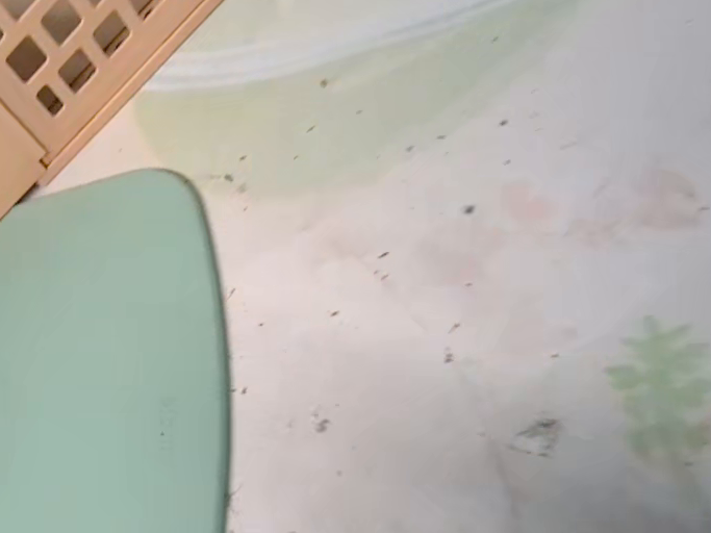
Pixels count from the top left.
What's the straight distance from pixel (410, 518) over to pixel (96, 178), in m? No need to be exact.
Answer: Approximately 0.19 m.
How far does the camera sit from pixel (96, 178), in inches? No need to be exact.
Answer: Approximately 12 in.
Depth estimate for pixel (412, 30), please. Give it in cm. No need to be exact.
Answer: Approximately 29 cm.
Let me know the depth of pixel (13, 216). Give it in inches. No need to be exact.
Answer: Approximately 12 in.
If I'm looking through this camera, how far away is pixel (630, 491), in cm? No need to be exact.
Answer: Approximately 20 cm.
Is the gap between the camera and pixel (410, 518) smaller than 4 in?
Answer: No.
